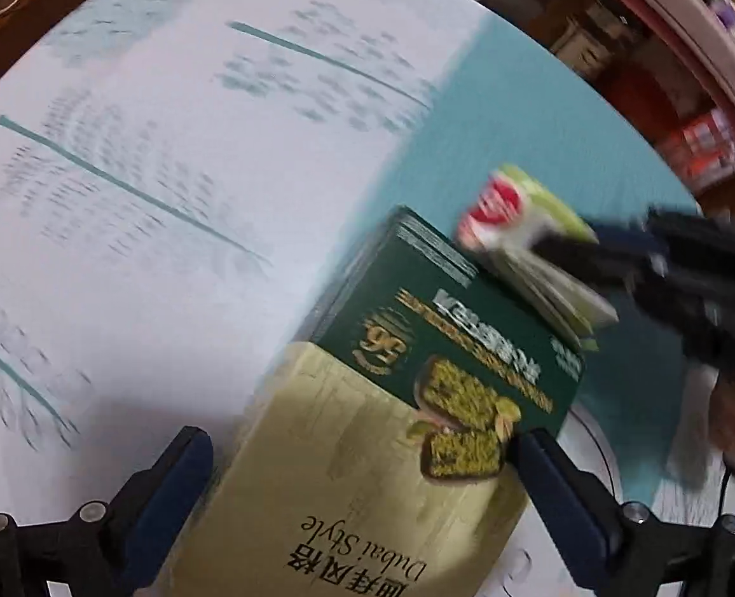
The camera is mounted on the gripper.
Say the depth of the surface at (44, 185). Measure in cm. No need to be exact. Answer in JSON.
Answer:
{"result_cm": 12}
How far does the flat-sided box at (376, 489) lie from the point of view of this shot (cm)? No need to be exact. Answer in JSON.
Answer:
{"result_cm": 10}
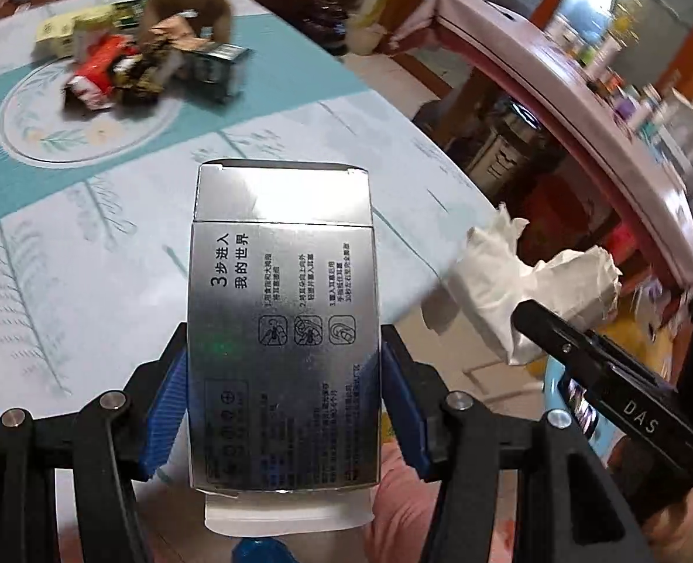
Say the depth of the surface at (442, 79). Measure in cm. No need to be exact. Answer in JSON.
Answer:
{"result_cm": 204}
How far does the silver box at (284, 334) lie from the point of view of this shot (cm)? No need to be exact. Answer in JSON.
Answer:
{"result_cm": 11}
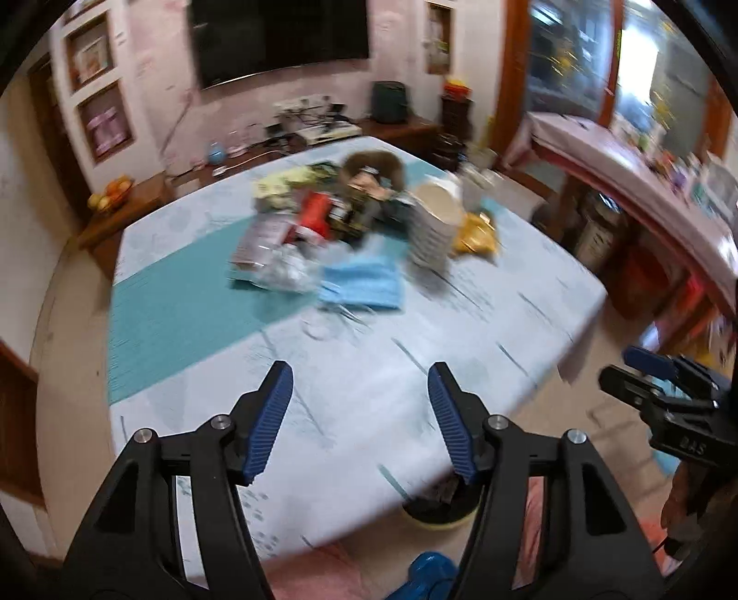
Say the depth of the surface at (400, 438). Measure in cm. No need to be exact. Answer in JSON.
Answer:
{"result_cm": 22}
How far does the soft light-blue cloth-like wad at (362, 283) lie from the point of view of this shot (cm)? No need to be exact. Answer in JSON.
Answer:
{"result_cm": 31}
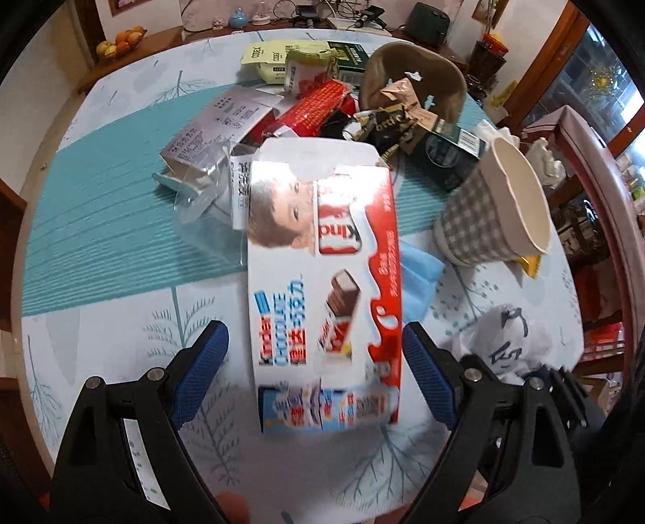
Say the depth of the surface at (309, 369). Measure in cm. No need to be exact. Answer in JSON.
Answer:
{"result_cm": 13}
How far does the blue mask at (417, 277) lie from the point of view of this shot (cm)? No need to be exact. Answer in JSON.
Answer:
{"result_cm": 16}
